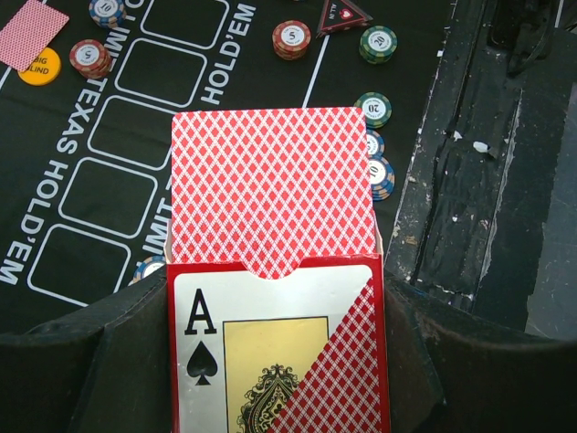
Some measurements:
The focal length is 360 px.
Given point (112, 398) and point (463, 282), return the one farther from the camera.
point (463, 282)
What distance separates point (298, 290) from the camera? A rough figure will do.
104 mm
Please report the distance between the lens and point (190, 211). A rough figure will do.
110 mm
What depth would a depth sensor at the camera report for point (39, 170)? A rough figure will do.
385 mm
Work out how far point (190, 211) is from point (109, 160). A rough figure will do.
332 mm
How far back from the lens is point (109, 160)? A rough figure will do.
390 mm
Along the viewing direction, how far away is point (78, 147)? A rough figure will do.
392 mm
